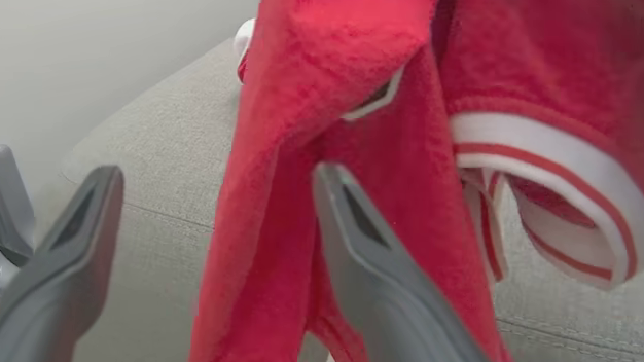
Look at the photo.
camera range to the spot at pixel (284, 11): 13.4 cm.
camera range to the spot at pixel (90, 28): 76.8 cm.
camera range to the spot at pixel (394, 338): 7.1 cm.
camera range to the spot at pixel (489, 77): 16.5 cm.
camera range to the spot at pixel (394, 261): 8.1 cm.
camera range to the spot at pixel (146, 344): 42.1 cm.
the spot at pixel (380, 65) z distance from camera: 13.6 cm.
